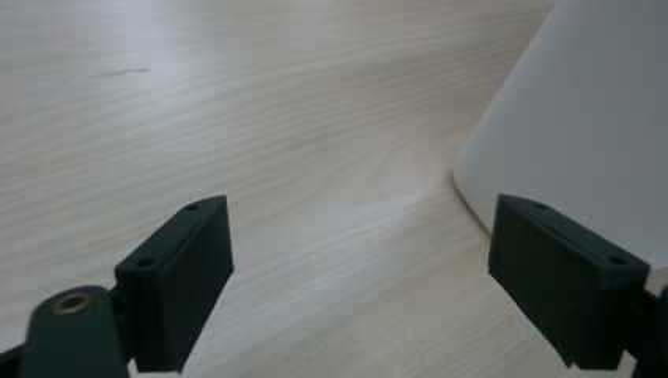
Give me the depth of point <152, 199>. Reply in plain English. 0.18 m, roughly.
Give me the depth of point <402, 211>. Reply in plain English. 0.20 m, roughly.
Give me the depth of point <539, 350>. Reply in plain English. 0.17 m, roughly.
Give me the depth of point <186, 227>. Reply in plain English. 0.08 m, roughly.
